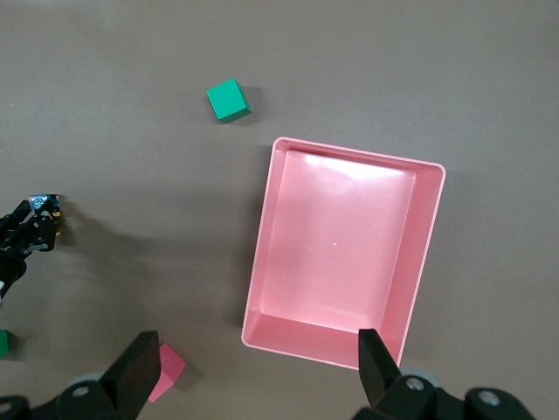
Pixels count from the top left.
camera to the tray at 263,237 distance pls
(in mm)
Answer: 526mm
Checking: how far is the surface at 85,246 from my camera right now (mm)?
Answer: 633mm
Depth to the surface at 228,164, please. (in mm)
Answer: 585mm
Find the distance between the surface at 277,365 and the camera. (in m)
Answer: 0.626m
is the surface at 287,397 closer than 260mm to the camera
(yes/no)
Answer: No
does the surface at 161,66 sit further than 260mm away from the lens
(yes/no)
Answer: Yes
